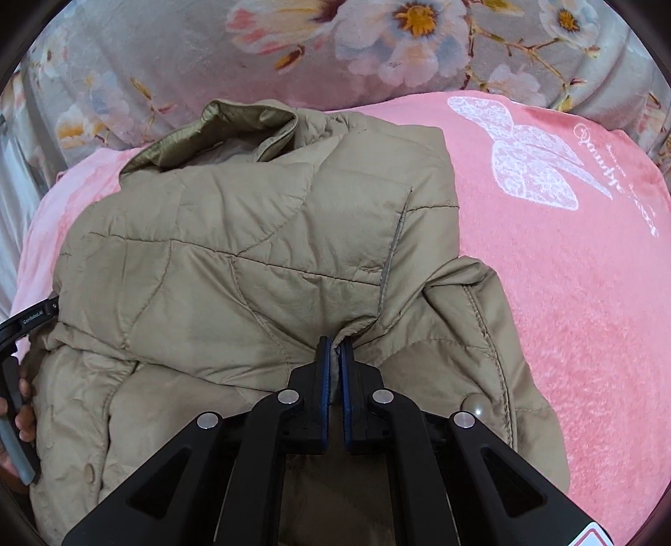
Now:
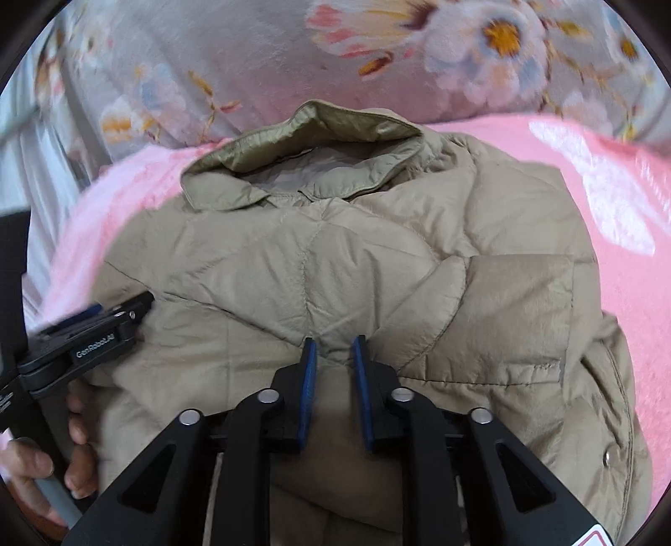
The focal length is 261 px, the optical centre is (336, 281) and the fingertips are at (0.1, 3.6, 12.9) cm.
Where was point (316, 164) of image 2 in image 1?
[225, 154]
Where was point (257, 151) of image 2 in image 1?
[175, 148]
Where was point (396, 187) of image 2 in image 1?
[271, 161]
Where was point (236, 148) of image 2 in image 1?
[160, 146]
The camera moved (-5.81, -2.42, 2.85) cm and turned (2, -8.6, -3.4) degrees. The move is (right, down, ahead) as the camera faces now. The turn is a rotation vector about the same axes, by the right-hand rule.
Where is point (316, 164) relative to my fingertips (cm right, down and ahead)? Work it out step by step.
Match in image 1: (225, 154)
Lens distortion: too large to triangulate
Depth ≈ 23.6 cm
Right of the camera ≈ -2.0 cm
Down from the camera ≈ -11.4 cm
From the fingertips = (right, down, depth) - fingertips = (-2.0, -11.4, 23.6) - (0.1, 3.6, 12.9) = (-2.1, -15.0, 10.7) cm
Between the fingers? no
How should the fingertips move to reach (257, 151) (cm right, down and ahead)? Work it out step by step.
Match in image 1: (175, 148)
Lens distortion: too large to triangulate
Depth ≈ 22.6 cm
Right of the camera ≈ -7.9 cm
Down from the camera ≈ -12.8 cm
From the fingertips = (right, down, depth) - fingertips = (-7.9, -12.8, 22.6) - (0.1, 3.6, 12.9) = (-8.0, -16.4, 9.7) cm
Between the fingers? no
